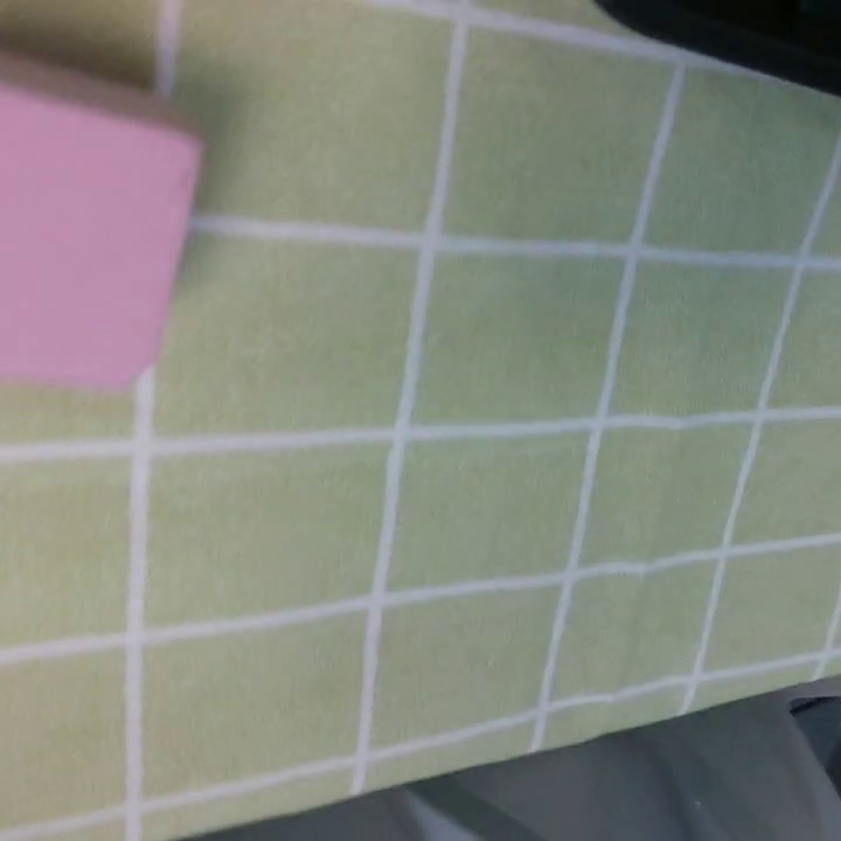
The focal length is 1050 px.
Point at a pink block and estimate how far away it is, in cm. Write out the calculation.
Position in the image: (23, 221)
Edges: (5, 378), (61, 68)
Apparent span = sqrt((61 - 5)**2 + (378 - 68)**2) = 315 px
Real span ~ 4.6 cm
Distance = focal length * real span / apparent span = 1050 * 4.6 / 315 = 15.3 cm
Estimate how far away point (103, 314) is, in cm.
15.6
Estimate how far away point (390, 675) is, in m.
0.243
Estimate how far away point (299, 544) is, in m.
0.217
